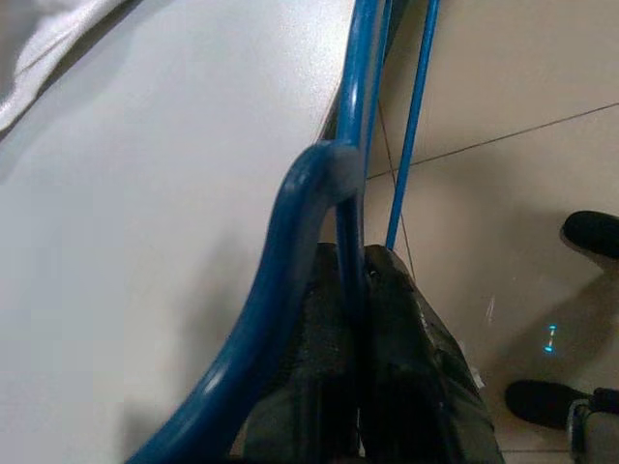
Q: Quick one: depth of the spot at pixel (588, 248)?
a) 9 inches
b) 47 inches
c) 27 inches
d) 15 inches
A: c
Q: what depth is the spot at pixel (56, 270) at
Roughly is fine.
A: 6 inches
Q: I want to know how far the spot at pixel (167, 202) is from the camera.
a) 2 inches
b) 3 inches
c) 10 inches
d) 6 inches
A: d
